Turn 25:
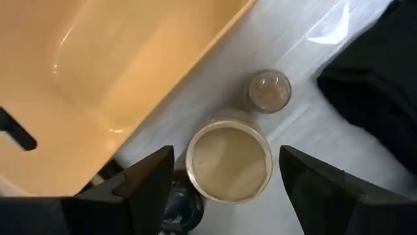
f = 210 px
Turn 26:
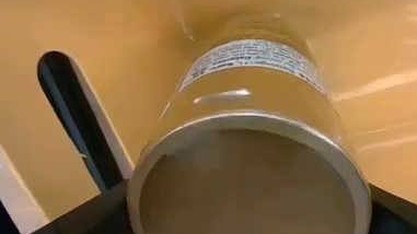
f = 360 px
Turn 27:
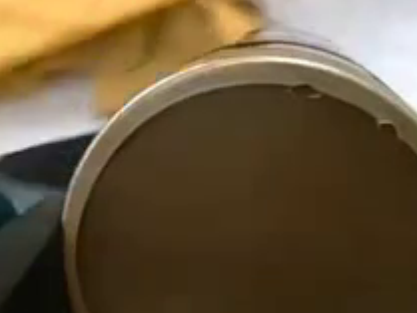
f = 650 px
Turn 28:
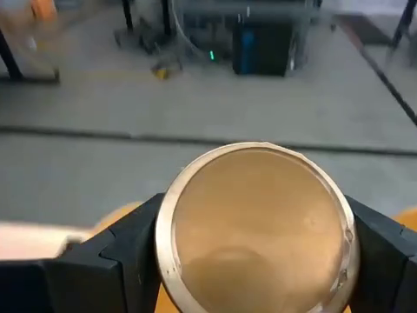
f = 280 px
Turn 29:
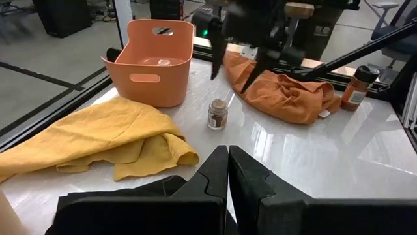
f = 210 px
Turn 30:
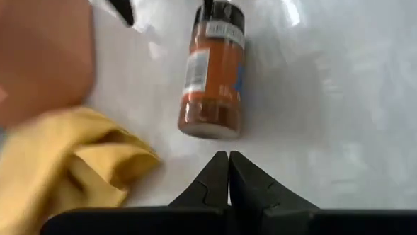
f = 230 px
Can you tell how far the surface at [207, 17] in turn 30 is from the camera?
17.5 cm.
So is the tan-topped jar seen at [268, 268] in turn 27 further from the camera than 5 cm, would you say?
Yes.
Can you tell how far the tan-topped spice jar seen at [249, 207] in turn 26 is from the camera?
8.7 cm.
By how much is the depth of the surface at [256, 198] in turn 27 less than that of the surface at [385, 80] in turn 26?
9.0 cm.
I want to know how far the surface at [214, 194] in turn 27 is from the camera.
8.9 cm.
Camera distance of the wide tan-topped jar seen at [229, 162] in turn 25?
14.6 cm.
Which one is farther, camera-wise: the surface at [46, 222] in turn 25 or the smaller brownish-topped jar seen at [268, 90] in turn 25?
The smaller brownish-topped jar seen at [268, 90] in turn 25.
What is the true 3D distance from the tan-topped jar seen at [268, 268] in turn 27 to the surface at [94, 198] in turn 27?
2.6 cm.
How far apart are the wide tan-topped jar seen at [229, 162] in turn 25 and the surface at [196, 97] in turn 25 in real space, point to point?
12.2 cm.
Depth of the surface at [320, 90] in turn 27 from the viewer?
8.4 cm.
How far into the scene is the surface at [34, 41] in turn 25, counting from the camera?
24.3 cm.
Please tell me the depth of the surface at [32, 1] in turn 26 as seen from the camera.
12.2 cm.
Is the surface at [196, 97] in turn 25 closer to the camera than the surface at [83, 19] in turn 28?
Yes.
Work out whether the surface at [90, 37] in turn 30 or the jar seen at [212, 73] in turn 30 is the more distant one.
The surface at [90, 37] in turn 30.
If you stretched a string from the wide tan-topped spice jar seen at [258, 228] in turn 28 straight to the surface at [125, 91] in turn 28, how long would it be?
247.4 cm.
